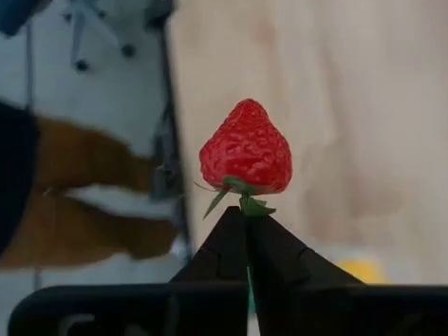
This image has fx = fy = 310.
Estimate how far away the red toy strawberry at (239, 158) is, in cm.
11.0
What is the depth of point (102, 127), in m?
1.66
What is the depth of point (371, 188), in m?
0.30
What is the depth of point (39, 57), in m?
2.01
